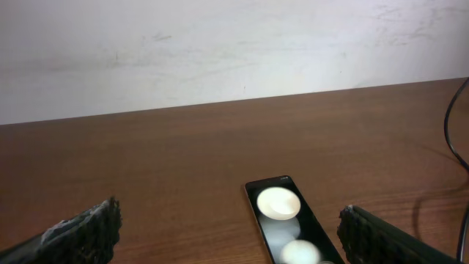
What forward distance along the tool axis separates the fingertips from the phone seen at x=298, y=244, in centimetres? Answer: 10.9 cm
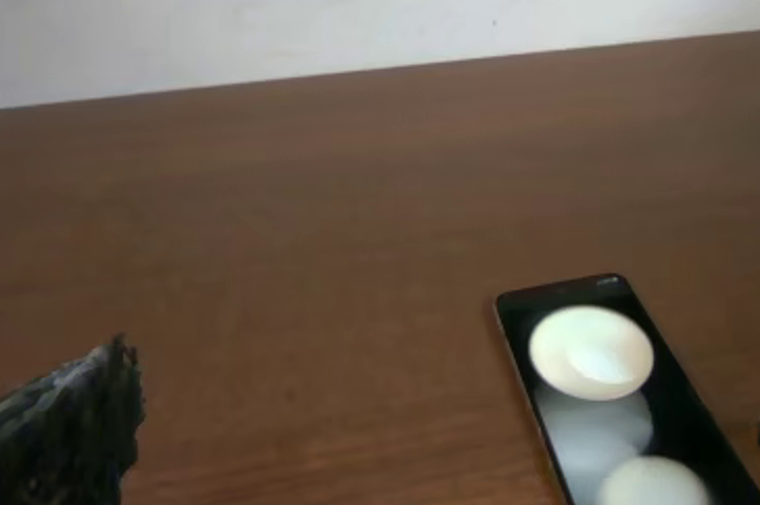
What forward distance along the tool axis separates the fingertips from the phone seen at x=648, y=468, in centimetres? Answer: 11.0 cm
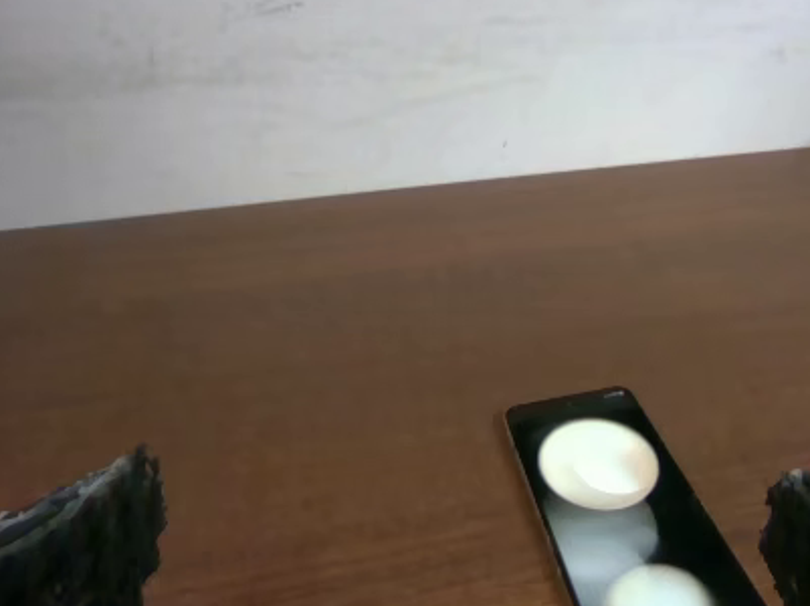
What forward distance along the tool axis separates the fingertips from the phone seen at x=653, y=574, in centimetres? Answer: 11.0 cm
